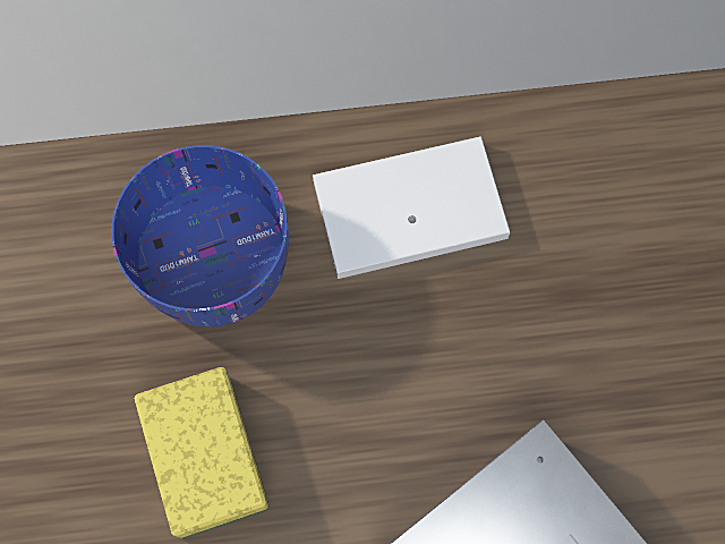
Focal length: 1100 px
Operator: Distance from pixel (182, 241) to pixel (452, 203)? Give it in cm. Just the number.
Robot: 18.7
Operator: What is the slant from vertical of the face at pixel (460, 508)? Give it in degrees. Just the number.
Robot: 90
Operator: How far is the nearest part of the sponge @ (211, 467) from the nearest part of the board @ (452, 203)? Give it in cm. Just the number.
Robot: 9.9
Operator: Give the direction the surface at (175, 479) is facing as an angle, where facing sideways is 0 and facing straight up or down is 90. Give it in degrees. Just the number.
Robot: 90
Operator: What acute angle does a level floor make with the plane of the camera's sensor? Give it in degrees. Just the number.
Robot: 17
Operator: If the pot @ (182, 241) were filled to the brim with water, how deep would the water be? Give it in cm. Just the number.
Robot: 5.8
